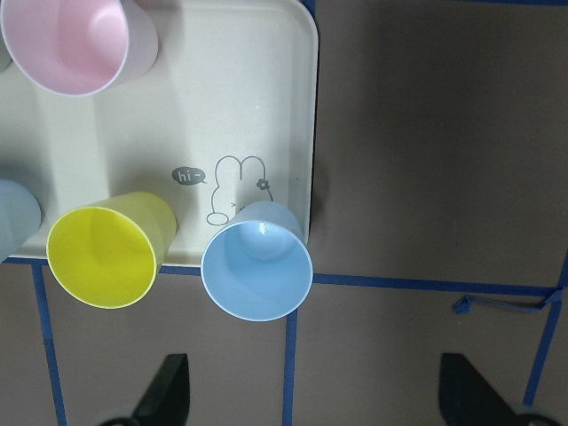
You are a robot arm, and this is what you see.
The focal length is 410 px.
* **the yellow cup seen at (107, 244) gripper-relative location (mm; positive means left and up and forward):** (156, 14, 170)
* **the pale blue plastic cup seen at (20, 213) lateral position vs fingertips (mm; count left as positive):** 226
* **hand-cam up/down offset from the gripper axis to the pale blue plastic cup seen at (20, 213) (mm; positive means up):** 39
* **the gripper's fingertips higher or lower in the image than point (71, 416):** higher
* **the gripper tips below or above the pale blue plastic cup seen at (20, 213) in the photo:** below
